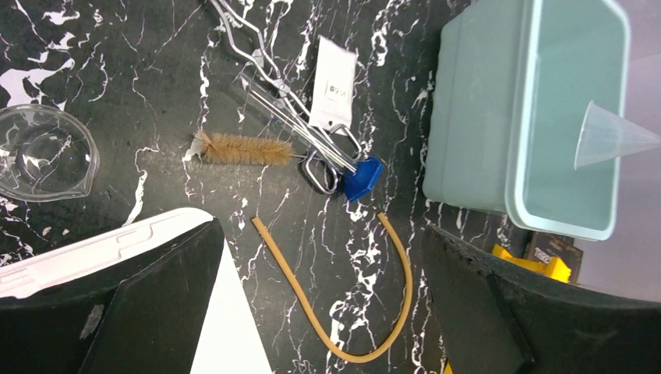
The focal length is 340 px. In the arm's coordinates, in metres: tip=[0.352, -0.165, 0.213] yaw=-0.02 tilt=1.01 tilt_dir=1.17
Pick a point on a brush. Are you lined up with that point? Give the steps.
Brush: pixel (245, 148)
Spot straight below the gripper: (215, 214)
Error right in the picture ≈ 0.021 m
Error up in the picture ≈ 0.060 m
Picture right, in the arm's axes = (cos(yaw), sin(yaw)) = (cos(-0.02), sin(-0.02)) = (1.000, -0.020)
Picture up, in the arm's axes = (-sin(yaw), cos(yaw)) = (0.020, 1.000)
Move = error right · picture right + error up · picture up = 0.021 · (1.000, -0.020) + 0.060 · (0.020, 1.000) = (0.022, 0.060) m
New position = tip + move = (0.352, -0.165) + (0.022, 0.060) = (0.374, -0.105) m
Length of the move = √(0.022² + 0.060²) = 0.064 m
Lined up (within 0.02 m)? 0.064 ≥ 0.02, so no
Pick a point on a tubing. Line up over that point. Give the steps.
Tubing: pixel (354, 359)
Spot straight below the gripper: (215, 214)
Error right in the picture ≈ 0.160 m
Error up in the picture ≈ -0.173 m
Picture right, in the arm's axes = (cos(yaw), sin(yaw)) = (cos(-0.02), sin(-0.02)) = (1.000, -0.020)
Picture up, in the arm's axes = (-sin(yaw), cos(yaw)) = (0.020, 1.000)
Move = error right · picture right + error up · picture up = 0.160 · (1.000, -0.020) + (-0.173) · (0.020, 1.000) = (0.157, -0.176) m
New position = tip + move = (0.352, -0.165) + (0.157, -0.176) = (0.509, -0.341) m
Length of the move = √(0.157² + (-0.176)²) = 0.236 m
Lined up before moving (within 0.02 m)? 0.236 ≥ 0.02, so no
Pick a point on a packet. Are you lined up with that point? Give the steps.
Packet: pixel (334, 82)
Spot straight below the gripper: (215, 214)
Error right in the picture ≈ 0.121 m
Error up in the picture ≈ 0.142 m
Picture right, in the arm's axes = (cos(yaw), sin(yaw)) = (cos(-0.02), sin(-0.02)) = (1.000, -0.020)
Picture up, in the arm's axes = (-sin(yaw), cos(yaw)) = (0.020, 1.000)
Move = error right · picture right + error up · picture up = 0.121 · (1.000, -0.020) + 0.142 · (0.020, 1.000) = (0.124, 0.140) m
New position = tip + move = (0.352, -0.165) + (0.124, 0.140) = (0.476, -0.025) m
Length of the move = √(0.124² + 0.140²) = 0.187 m
Lined up (within 0.02 m)? 0.187 ≥ 0.02, so no
